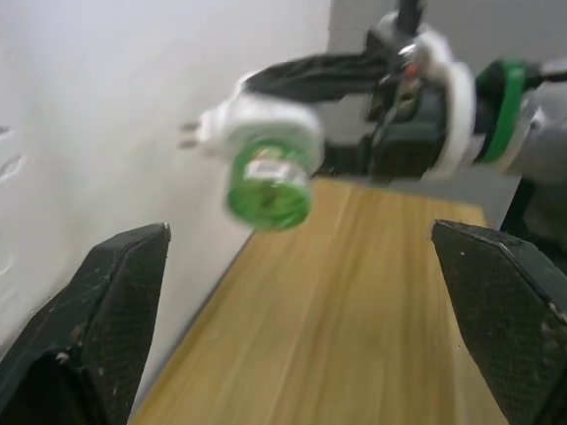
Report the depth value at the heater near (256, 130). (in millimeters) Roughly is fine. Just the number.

181

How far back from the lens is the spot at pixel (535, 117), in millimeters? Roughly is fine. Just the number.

228

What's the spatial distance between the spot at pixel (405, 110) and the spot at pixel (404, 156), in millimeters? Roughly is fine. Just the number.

25

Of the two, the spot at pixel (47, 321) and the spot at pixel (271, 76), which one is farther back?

spot at pixel (271, 76)

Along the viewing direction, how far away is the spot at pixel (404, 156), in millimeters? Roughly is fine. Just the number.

213

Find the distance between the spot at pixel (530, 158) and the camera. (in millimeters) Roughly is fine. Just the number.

241

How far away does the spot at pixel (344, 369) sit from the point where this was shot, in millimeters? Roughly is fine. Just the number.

391

